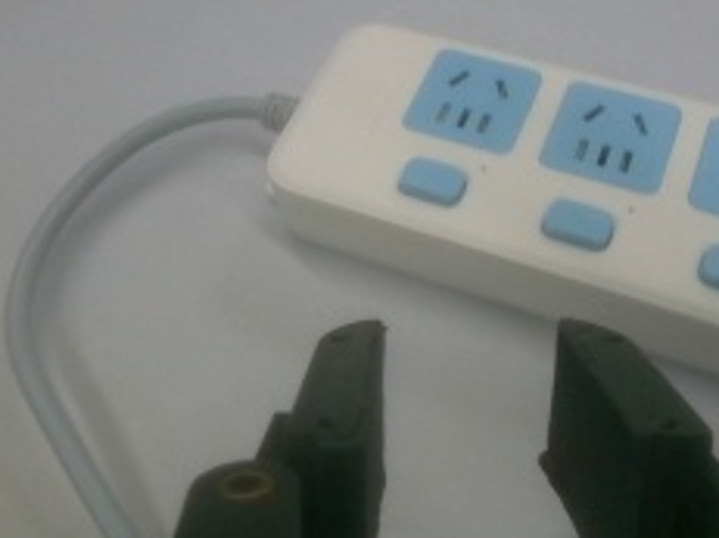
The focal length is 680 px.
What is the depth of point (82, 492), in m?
0.188
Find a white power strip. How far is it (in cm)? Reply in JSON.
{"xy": [655, 213], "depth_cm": 18.3}
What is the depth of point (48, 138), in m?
0.247
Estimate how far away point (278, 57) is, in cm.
25.7
